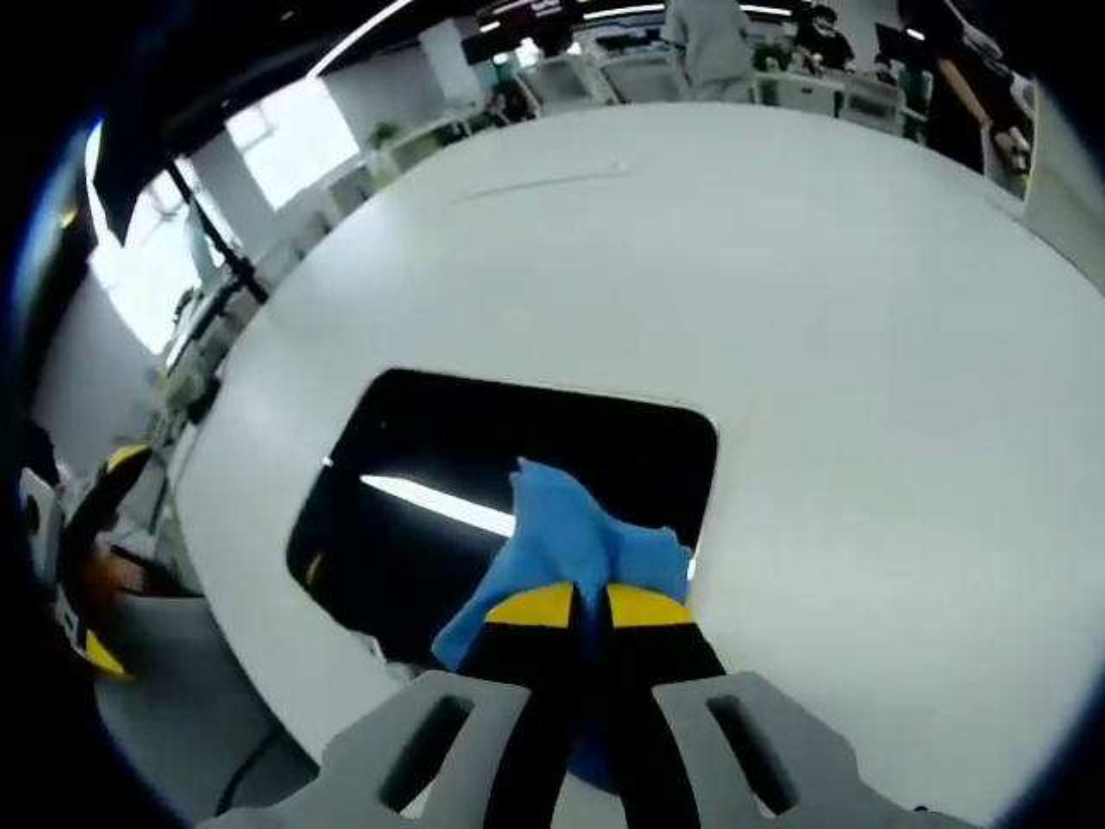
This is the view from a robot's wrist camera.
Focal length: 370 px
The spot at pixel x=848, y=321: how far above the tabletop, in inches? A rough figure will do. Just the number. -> 0
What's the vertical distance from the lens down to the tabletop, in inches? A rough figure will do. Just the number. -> 6
